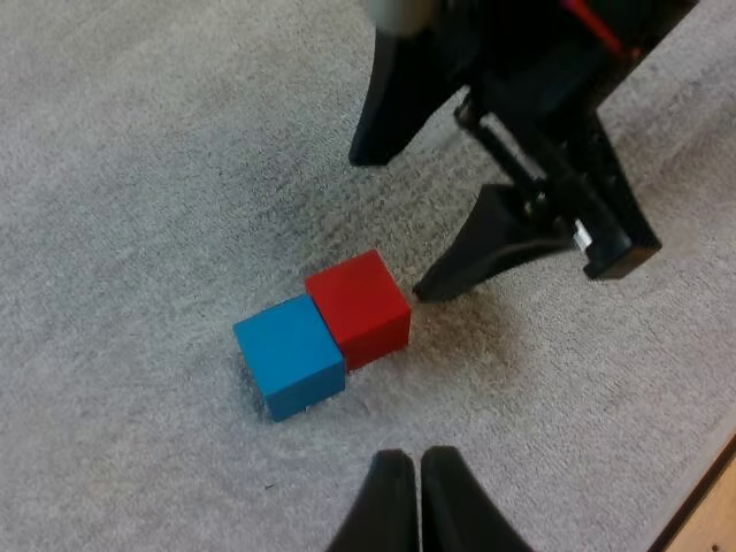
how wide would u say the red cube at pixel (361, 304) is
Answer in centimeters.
about 3.8 cm

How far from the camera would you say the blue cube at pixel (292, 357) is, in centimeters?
about 31.9 cm

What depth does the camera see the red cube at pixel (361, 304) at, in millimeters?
about 330 mm

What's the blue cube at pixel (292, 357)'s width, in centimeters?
about 3.9 cm

